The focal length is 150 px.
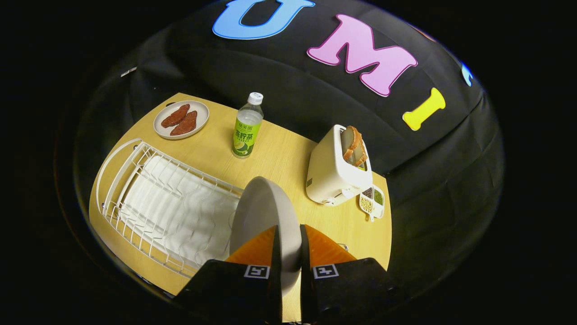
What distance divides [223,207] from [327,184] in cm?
24.9

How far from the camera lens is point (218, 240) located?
0.837ft

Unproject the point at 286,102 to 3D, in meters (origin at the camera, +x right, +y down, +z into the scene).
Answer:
(-0.020, -0.297, 0.531)

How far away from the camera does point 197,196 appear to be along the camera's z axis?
28.9cm

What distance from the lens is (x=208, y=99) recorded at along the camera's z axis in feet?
1.751

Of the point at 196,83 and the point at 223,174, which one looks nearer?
the point at 223,174

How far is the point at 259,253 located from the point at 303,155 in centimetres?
43.3

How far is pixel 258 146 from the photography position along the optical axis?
453mm

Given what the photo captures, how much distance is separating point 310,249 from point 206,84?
2.360 feet

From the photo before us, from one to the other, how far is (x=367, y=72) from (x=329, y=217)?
57.3cm

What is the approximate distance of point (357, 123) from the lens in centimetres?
57.0

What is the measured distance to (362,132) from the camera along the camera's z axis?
1.992 feet

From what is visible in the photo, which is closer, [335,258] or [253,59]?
[335,258]

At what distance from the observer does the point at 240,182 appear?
0.363 meters

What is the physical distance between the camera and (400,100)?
416 mm

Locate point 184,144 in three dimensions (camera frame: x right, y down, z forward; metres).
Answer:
(-0.320, -0.081, 0.349)

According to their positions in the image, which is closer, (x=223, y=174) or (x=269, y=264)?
(x=269, y=264)
